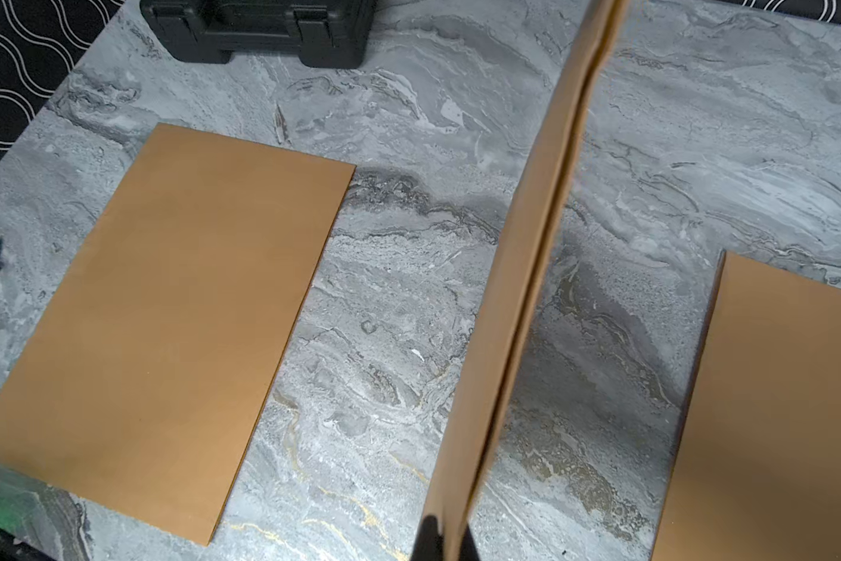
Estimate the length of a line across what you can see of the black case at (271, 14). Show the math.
Actual size ≈ 24.2 cm
Endpoints: (142, 14), (372, 14)
Apparent size = 372 − 142 = 230 px
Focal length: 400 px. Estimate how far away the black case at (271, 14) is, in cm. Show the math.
Depth = focal length × actual size / apparent size = 400 × 24.2 / 230 = 42.1 cm
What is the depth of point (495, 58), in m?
0.453
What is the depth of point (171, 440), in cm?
33.8
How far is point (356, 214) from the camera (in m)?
0.399
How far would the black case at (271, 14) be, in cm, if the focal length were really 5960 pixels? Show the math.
Depth = focal length × actual size / apparent size = 5960 × 24.2 / 230 = 627.1 cm
